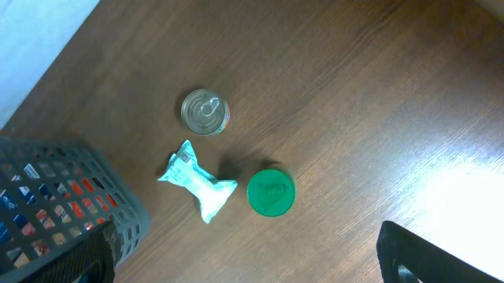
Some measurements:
In the horizontal range covered by the green-lidded jar at (272, 184) and the packet at (186, 175), is the green-lidded jar at (272, 184) at the left or right end?
=> right
If someone behind the camera can't find the green-lidded jar at (272, 184), should I say check to the left or right of the packet at (186, 175)?
=> right
